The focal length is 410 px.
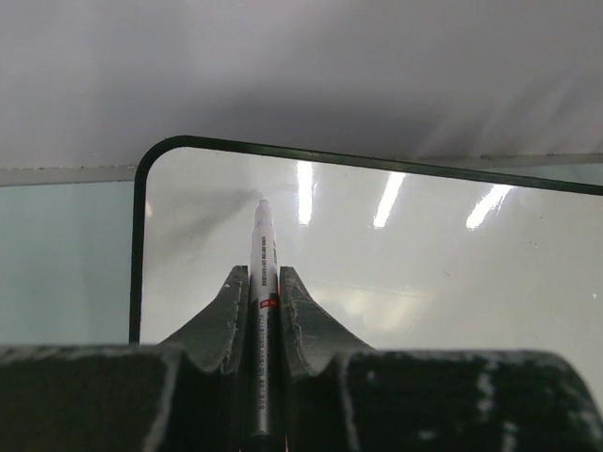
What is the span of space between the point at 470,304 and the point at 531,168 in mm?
499

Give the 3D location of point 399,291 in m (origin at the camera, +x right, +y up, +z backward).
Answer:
(0.056, -0.038, -0.238)

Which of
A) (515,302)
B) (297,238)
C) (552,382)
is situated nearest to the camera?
(552,382)

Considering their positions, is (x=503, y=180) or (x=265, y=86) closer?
(x=503, y=180)

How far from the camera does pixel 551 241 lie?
0.796 feet

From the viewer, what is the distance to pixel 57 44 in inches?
12.63

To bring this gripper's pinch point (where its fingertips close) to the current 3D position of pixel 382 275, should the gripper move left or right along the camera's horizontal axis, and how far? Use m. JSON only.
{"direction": "right", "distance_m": 0.058}

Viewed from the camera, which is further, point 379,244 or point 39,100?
point 39,100

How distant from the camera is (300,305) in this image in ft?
0.339

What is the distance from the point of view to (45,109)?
1.217ft

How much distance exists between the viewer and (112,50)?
0.338 metres

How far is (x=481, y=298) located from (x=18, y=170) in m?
0.463

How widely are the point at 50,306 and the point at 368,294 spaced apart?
29.9cm

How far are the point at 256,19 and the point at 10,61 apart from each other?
0.696ft

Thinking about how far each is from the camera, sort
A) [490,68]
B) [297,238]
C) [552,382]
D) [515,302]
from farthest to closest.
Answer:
[490,68], [515,302], [297,238], [552,382]

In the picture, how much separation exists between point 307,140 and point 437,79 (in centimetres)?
16.3

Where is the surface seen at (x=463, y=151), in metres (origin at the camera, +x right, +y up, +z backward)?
(0.236, 0.110, -0.612)

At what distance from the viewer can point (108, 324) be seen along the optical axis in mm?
363

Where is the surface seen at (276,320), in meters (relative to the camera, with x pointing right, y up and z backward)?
(-0.006, -0.024, -0.103)

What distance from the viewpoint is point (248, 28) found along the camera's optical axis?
35.4 centimetres

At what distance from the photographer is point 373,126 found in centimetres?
51.5

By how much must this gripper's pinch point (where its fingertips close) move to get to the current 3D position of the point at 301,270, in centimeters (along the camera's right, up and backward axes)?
(1.2, -0.6, -7.9)

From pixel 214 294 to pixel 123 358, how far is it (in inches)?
7.74

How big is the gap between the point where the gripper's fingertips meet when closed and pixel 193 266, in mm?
86

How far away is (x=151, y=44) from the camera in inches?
13.49

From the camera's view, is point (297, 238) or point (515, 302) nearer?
point (297, 238)

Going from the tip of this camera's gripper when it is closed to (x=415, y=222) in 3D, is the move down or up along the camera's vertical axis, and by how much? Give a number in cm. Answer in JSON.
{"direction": "up", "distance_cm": 2.1}
